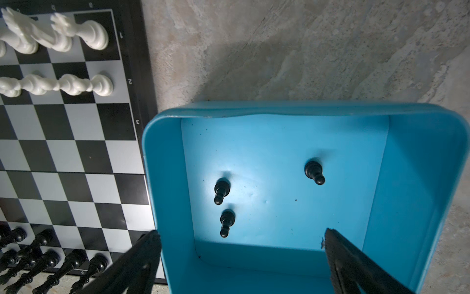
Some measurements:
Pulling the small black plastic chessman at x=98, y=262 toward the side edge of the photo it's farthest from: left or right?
Right.
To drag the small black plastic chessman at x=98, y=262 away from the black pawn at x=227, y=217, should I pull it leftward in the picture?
Yes.
